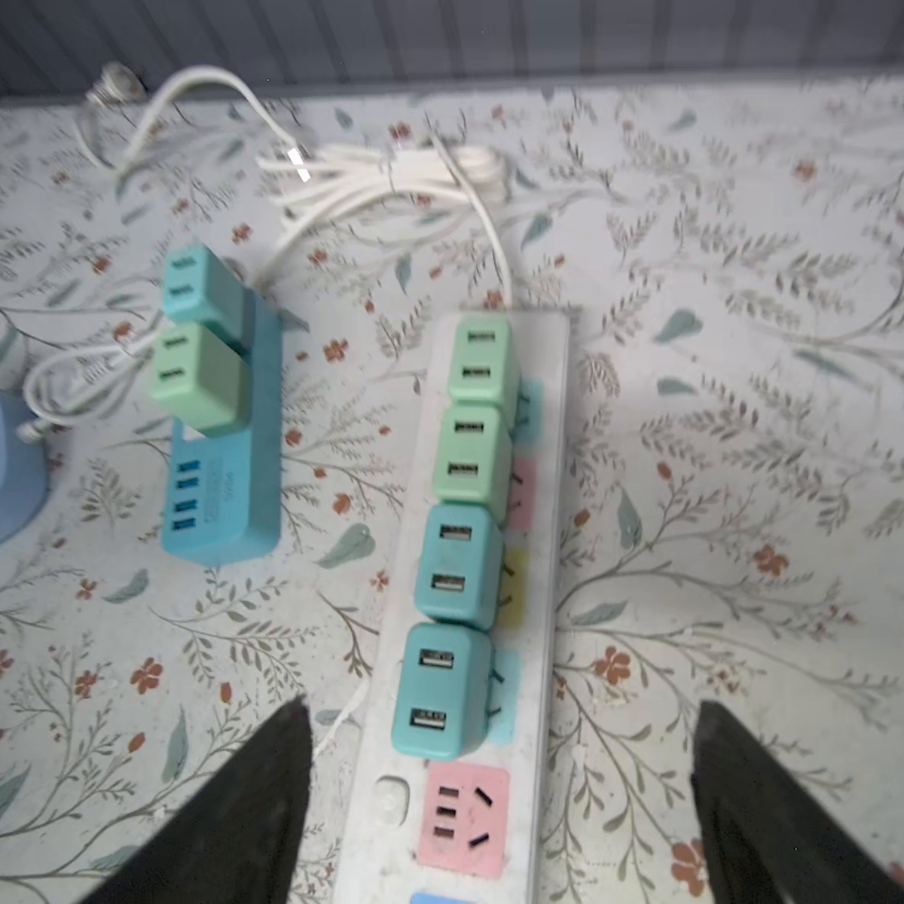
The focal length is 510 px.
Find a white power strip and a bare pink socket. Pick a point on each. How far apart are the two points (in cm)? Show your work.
White power strip: pixel (472, 861), depth ≈ 19.4 cm
Bare pink socket: pixel (463, 818), depth ≈ 20.0 cm
Difference across the image ≈ 1.2 cm
Depth difference = 20.0 - 19.4 = 0.6 cm
Total distance = √(difference across the image² + depth difference²) = √(1.2² + 0.6²) = 1.3 cm
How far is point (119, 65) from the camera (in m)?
0.50
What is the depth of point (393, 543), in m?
0.28
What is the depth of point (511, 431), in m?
0.25
